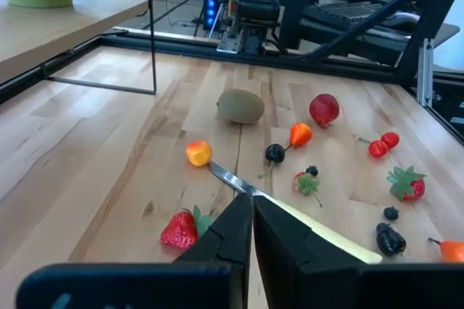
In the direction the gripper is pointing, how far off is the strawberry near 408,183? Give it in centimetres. 19.4cm.
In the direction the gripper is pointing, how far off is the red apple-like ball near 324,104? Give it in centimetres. 34.4cm.
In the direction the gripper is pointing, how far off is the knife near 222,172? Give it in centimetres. 21.0cm.
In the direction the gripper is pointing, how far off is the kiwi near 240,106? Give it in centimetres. 31.5cm.
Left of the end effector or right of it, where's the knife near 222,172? Left.
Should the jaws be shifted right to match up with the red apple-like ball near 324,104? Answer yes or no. Yes.
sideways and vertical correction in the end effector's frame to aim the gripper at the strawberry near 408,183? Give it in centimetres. Right 20.0cm / down 8.2cm.
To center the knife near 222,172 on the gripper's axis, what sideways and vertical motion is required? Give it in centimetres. Left 1.5cm / down 7.5cm.
